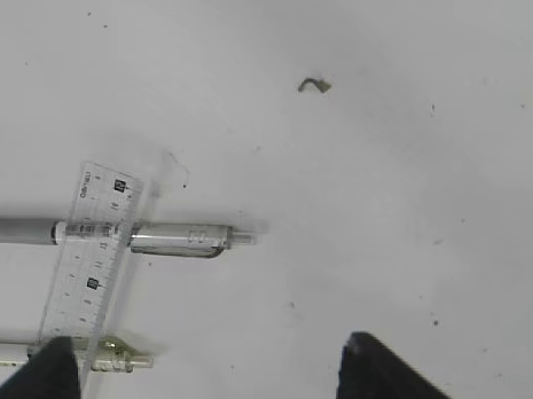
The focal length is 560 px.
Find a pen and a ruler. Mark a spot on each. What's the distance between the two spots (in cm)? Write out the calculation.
Pen: pixel (171, 240), depth ~ 26.0 cm
Ruler: pixel (108, 194), depth ~ 26.8 cm
Gap across the image ~ 3.7 cm
Depth gap = 26.8 - 26.0 = 0.8 cm
Total distance = sqrt(gap across the image**2 + depth gap**2) = sqrt(3.7**2 + 0.8**2) = 3.8 cm
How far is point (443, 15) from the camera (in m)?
0.226
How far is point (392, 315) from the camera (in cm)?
26.1
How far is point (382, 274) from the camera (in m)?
0.257
